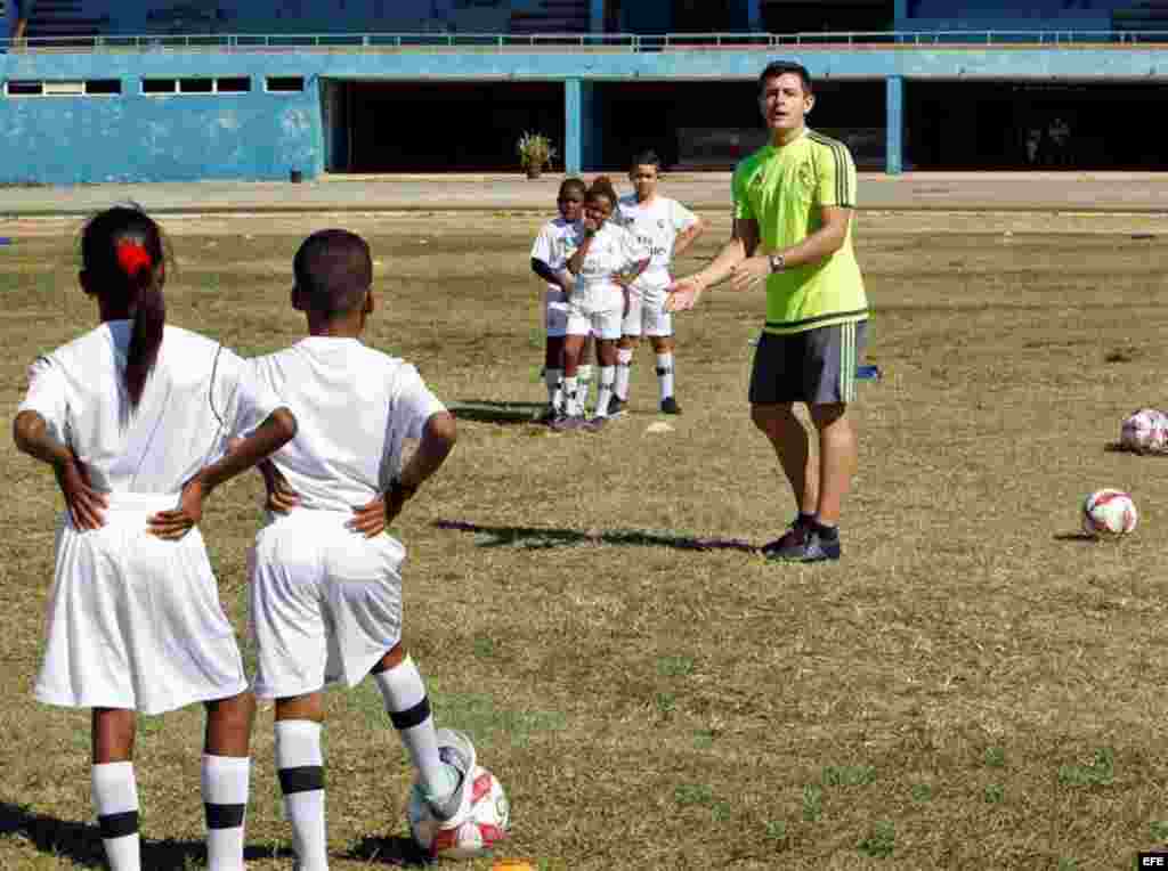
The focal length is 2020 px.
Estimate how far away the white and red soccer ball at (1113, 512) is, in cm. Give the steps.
Endpoints: (1081, 512), (1139, 512)
True span ~ 30.2 cm
Span in pixels = 1139 - 1081 = 58 px
Depth = focal length * true span / span in pixels = 2020 * 30.2 / 58 = 1051.8 cm
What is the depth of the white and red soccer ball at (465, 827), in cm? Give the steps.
Endpoints: (411, 811), (509, 811)
True span ~ 28.7 cm
Span in pixels = 509 - 411 = 98 px
Depth = focal length * true span / span in pixels = 2020 * 28.7 / 98 = 591.6 cm
